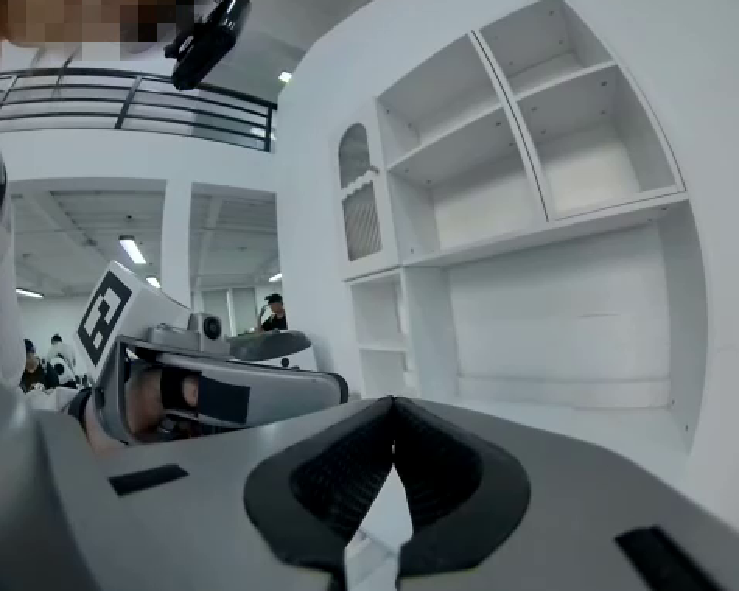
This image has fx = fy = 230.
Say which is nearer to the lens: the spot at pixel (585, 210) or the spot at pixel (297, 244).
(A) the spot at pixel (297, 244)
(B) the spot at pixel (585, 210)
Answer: B
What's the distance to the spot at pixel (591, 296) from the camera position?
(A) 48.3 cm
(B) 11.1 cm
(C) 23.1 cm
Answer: A
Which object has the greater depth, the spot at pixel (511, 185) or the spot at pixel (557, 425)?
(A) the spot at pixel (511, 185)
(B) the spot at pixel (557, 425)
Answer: A
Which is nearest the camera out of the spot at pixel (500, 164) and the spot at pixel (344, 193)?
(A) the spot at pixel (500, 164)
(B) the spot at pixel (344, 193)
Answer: A
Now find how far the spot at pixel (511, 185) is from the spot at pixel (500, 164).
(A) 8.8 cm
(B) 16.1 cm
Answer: A
